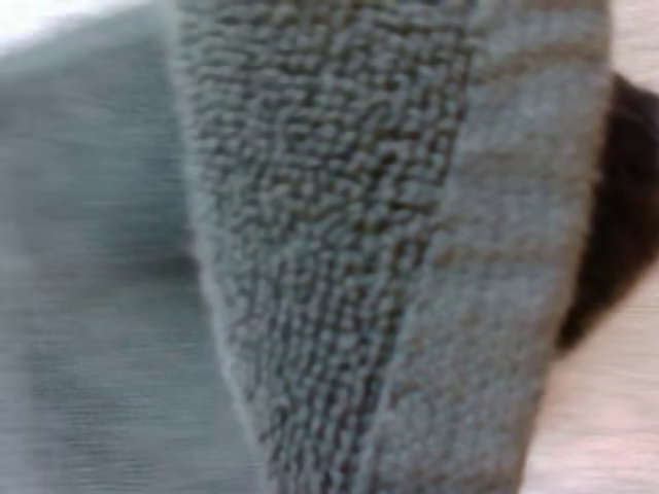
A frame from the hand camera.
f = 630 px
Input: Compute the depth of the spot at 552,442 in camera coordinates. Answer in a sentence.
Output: Seen from the camera, the spot at 552,442 lies at a depth of 20.6 cm.
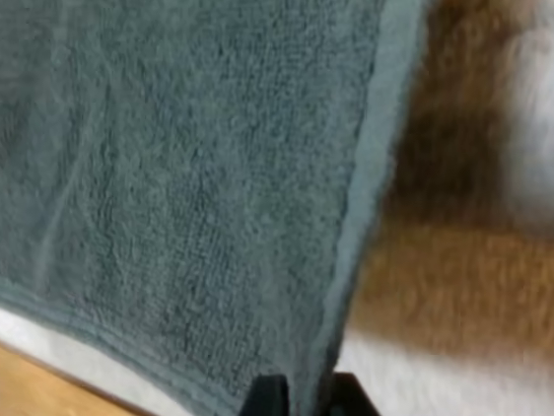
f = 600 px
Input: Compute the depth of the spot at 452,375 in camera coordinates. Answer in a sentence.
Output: Seen from the camera, the spot at 452,375 lies at a depth of 16.9 cm.
